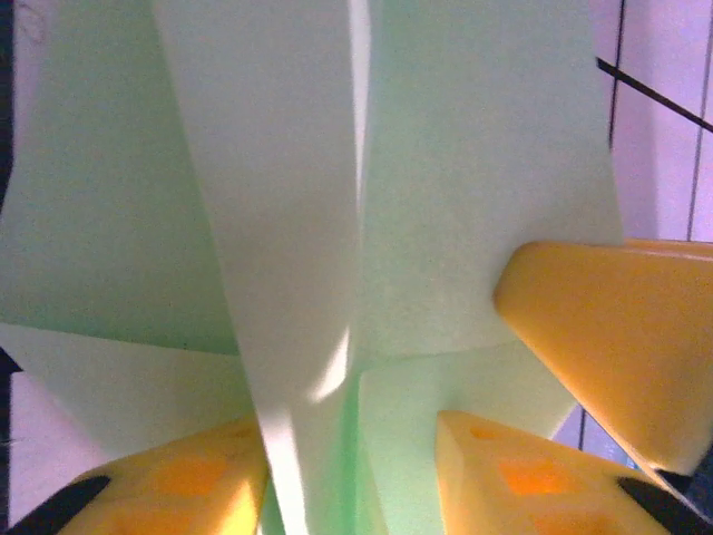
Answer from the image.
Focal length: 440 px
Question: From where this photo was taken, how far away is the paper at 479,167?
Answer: Looks like 8.9 centimeters.

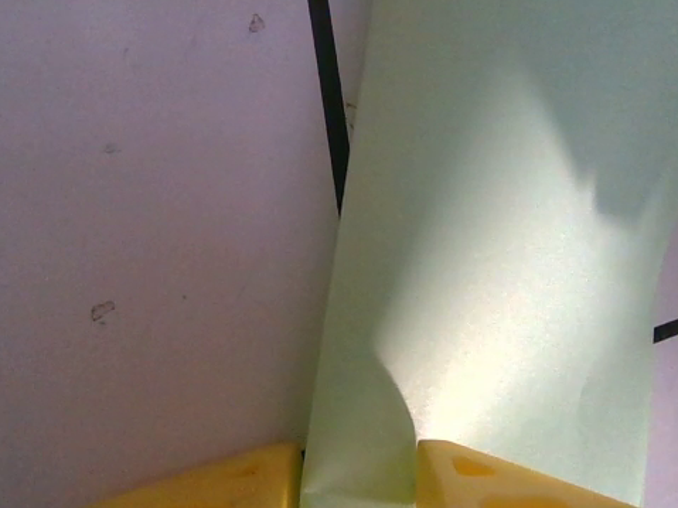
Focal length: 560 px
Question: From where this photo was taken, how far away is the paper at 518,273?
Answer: Looks like 11.1 centimeters.

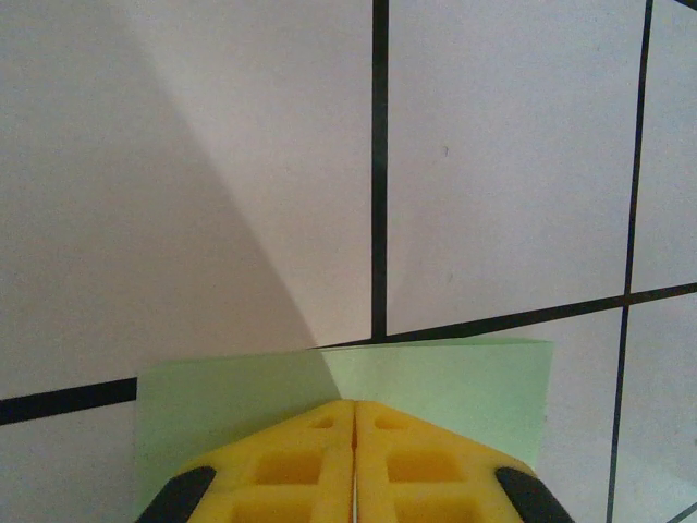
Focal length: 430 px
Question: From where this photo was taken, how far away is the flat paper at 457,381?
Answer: Looks like 10.8 centimeters.

